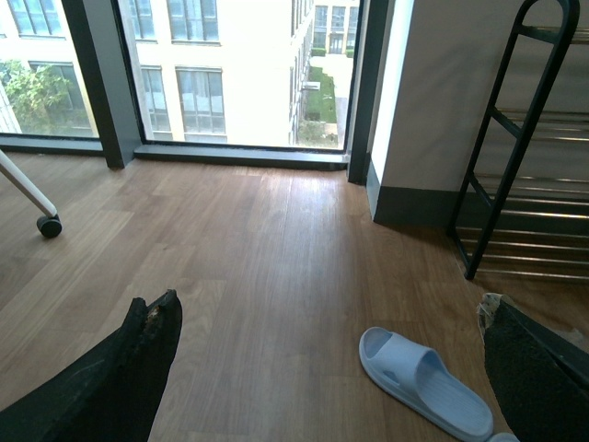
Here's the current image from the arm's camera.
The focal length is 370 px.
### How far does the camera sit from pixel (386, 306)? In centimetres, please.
Around 75.7 centimetres

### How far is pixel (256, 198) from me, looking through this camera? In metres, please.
Around 1.121 metres

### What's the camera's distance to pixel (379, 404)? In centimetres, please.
Around 59.0 centimetres

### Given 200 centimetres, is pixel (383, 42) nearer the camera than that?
Yes

